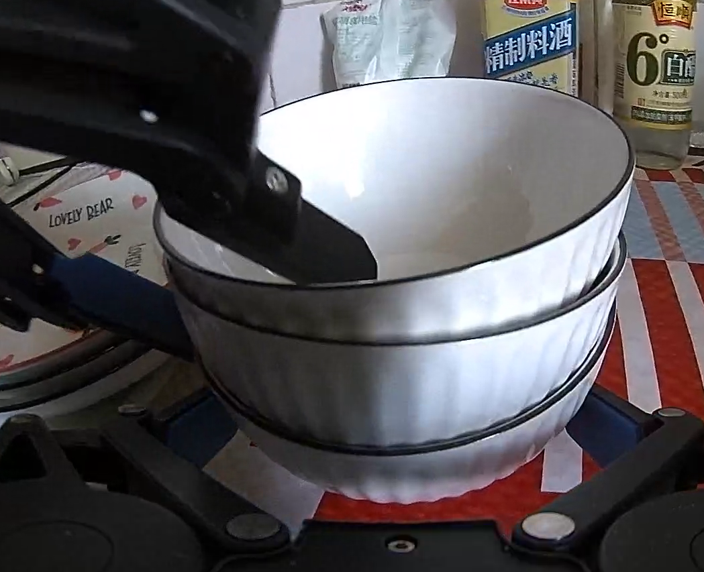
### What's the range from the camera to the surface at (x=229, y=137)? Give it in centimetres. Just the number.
7.4

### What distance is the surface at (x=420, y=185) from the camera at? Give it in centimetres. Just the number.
15.5

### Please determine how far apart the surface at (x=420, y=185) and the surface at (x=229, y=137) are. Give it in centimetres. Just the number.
9.2

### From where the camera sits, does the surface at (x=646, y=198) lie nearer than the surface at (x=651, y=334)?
no

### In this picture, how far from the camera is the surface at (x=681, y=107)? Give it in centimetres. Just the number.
28.2

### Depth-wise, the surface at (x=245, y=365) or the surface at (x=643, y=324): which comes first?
surface at (x=245, y=365)

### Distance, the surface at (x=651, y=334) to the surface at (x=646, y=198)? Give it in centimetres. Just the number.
14.2

